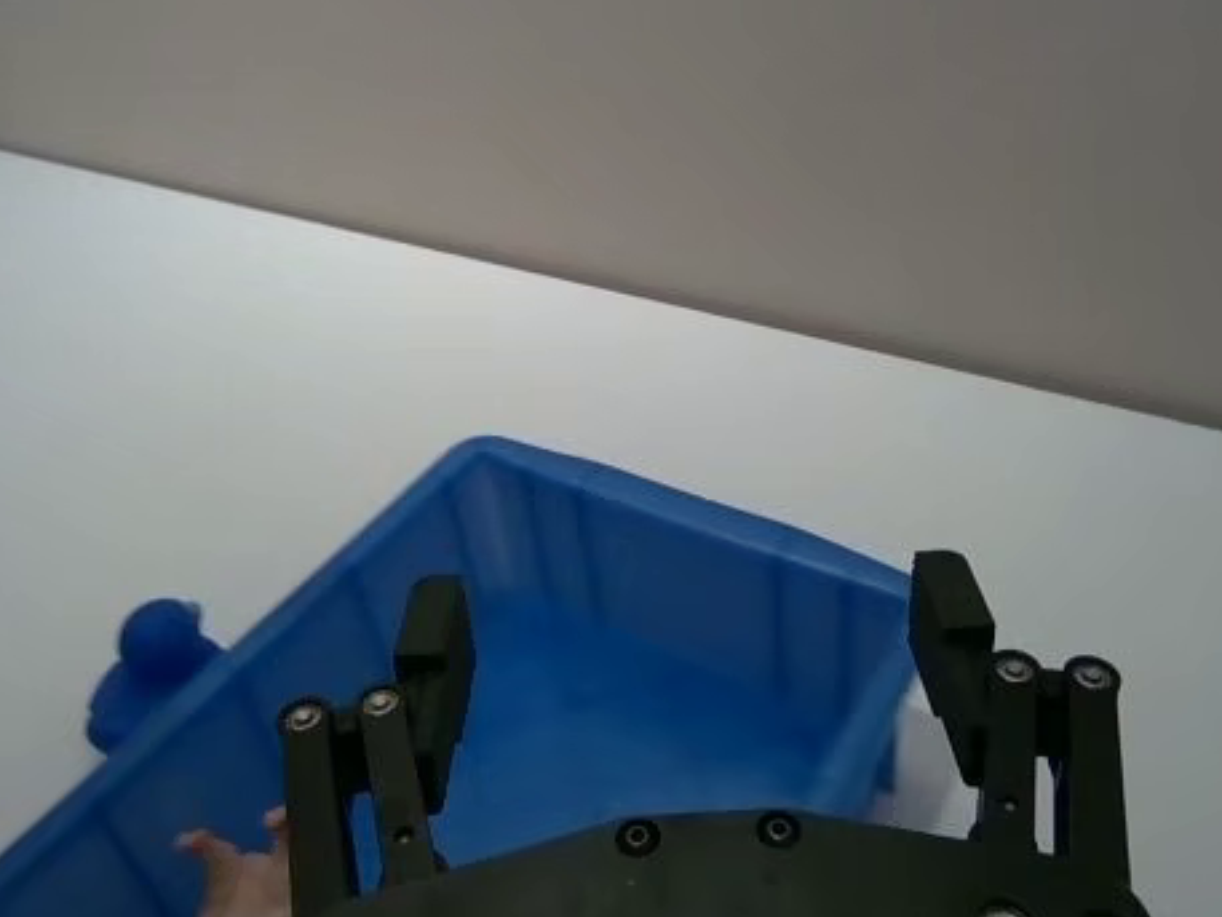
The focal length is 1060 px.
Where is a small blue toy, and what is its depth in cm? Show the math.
Location: (161, 642)
Edges: (90, 712), (199, 610)
Span in pixels = sqrt((199 - 90)^2 + (712 - 610)^2) = 149 px
Actual span ≈ 5.1 cm
Distance = focal length * actual span / span in pixels = 1060 * 5.1 / 149 = 36.3 cm
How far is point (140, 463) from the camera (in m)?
0.498
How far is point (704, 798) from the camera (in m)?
0.330
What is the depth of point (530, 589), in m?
0.400
